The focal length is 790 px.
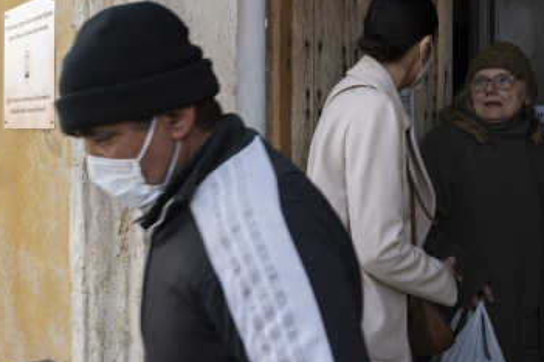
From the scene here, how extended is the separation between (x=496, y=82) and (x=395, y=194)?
1195 mm

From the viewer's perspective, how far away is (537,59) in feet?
13.2

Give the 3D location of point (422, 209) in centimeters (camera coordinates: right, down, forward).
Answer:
(45, 9, 240)

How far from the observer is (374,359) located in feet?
7.18

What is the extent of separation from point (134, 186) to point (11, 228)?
2.11 metres

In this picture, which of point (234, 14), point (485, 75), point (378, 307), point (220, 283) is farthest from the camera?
point (485, 75)

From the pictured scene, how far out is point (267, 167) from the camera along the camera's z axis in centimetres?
120

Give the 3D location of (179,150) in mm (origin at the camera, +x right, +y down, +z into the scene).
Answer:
(-147, -48, 1249)

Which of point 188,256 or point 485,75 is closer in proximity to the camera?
point 188,256

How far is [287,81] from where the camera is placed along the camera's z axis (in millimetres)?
2704

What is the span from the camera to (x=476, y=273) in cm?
278

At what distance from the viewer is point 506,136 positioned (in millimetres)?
3094

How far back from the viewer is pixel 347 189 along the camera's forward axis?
218cm

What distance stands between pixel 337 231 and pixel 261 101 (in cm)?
162

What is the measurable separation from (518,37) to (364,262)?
2.36 m

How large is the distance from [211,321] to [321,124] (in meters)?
1.26

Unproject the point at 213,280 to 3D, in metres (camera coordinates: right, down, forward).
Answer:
(-0.08, 0.14, 1.10)

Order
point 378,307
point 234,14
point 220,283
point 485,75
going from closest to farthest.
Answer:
point 220,283 → point 378,307 → point 234,14 → point 485,75

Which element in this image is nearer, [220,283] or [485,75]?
[220,283]

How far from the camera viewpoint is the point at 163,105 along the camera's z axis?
1.19m

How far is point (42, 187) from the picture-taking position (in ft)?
9.51

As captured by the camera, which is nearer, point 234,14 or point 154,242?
point 154,242

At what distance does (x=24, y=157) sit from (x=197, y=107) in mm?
1991
